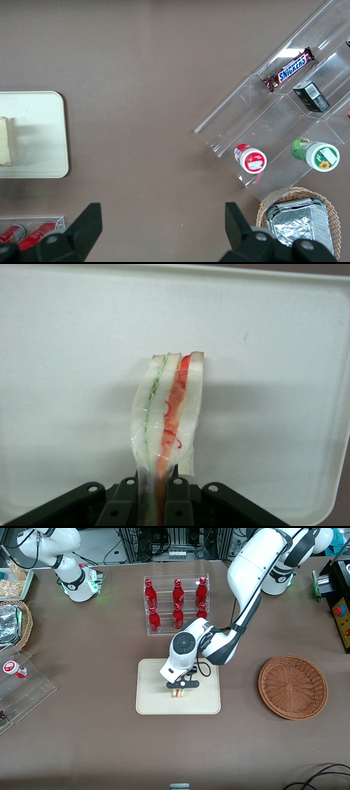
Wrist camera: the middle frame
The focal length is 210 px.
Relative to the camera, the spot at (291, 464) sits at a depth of 23.6 cm.
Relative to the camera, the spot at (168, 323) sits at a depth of 20.0 cm.
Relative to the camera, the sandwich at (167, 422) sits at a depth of 14.5 cm.
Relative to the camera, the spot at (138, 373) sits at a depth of 20.7 cm.
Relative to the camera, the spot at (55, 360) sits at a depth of 20.1 cm.
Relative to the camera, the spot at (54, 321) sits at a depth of 19.3 cm.
